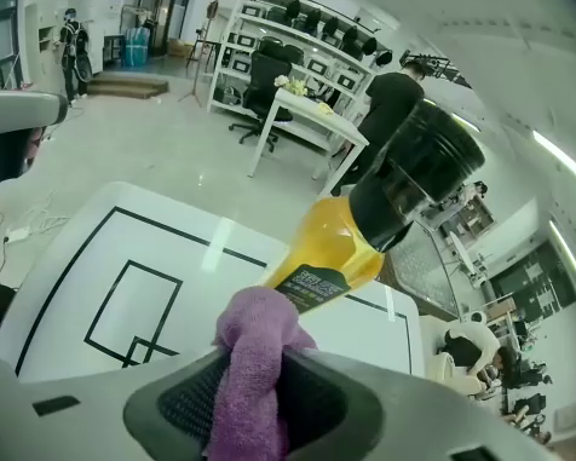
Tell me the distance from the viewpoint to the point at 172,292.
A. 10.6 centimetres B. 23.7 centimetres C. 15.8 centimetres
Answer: C
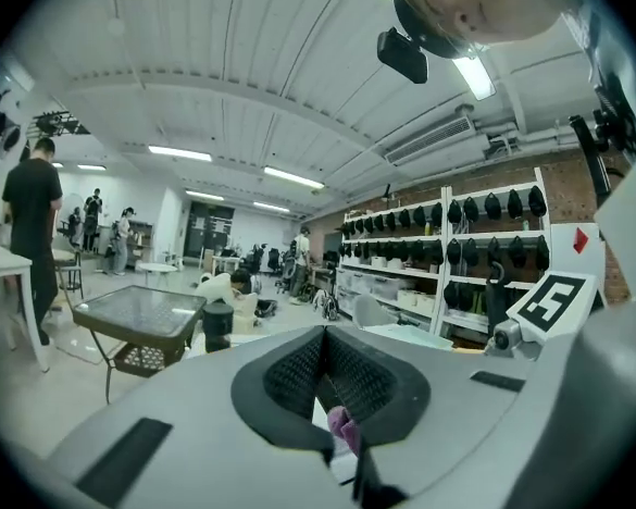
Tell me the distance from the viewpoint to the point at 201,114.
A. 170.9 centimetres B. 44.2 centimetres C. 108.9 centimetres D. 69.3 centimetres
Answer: A
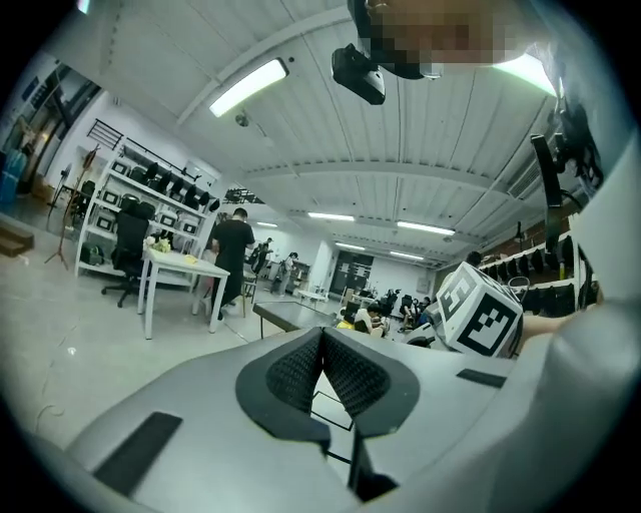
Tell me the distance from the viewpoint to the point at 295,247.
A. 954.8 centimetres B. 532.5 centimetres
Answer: B
